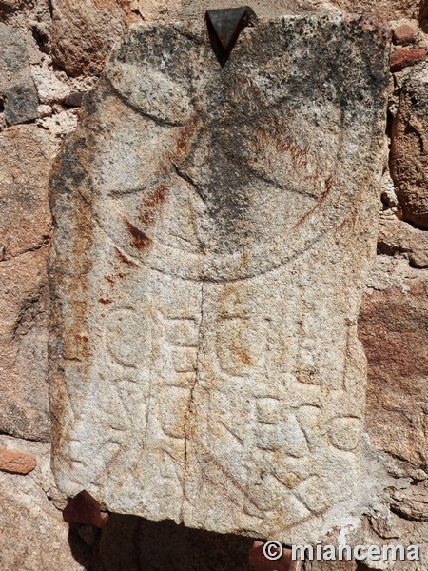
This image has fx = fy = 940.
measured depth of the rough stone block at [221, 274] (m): 1.164
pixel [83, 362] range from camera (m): 1.246
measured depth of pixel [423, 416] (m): 1.221
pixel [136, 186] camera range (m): 1.171
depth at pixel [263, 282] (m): 1.151
